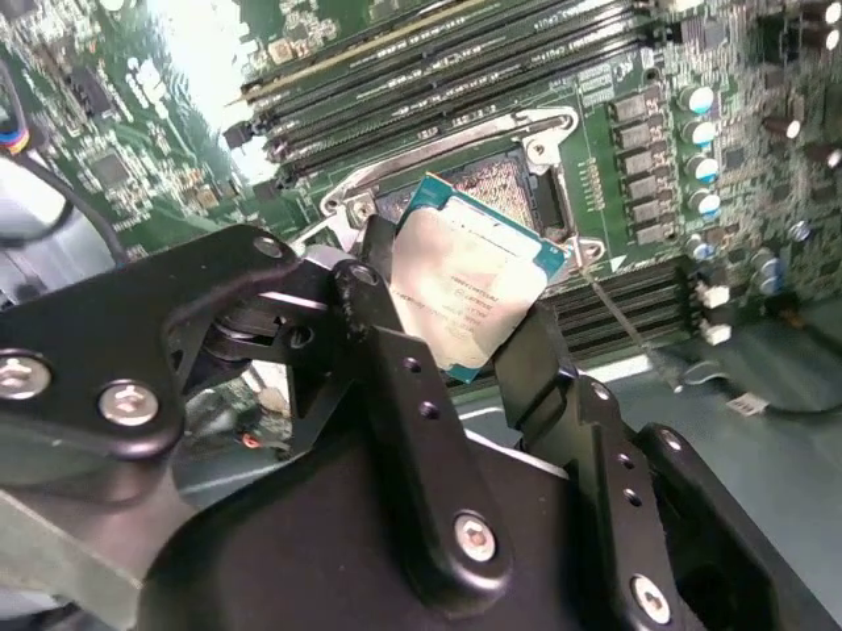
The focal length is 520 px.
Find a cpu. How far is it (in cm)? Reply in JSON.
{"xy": [462, 279], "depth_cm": 14.6}
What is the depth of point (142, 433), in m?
0.060
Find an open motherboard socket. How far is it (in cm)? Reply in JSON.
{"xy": [492, 179], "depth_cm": 20.0}
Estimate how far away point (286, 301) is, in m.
0.104
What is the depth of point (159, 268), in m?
0.086
